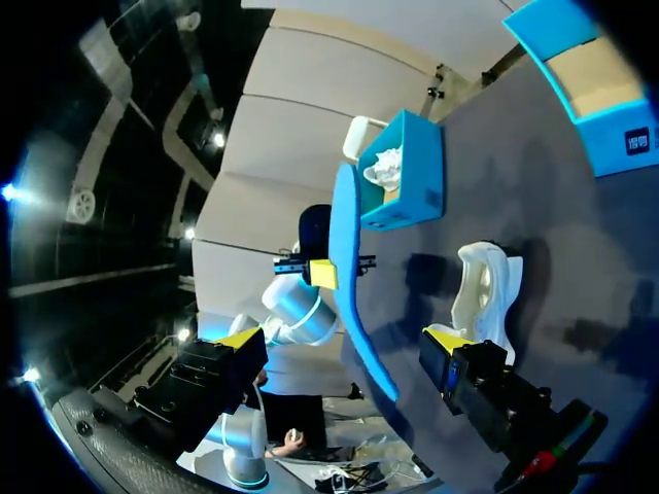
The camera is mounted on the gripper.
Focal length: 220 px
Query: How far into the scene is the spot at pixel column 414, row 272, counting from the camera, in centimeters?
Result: Approximately 60.6 centimeters.
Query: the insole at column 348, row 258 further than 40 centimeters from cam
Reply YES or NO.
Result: NO.
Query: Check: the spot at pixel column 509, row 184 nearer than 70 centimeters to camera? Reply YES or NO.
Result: YES.
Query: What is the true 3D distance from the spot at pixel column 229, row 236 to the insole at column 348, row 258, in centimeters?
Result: Approximately 169.7 centimeters.
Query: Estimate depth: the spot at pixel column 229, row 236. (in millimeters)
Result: Approximately 1582 millimeters.
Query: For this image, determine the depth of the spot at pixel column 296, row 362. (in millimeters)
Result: Approximately 1998 millimeters.
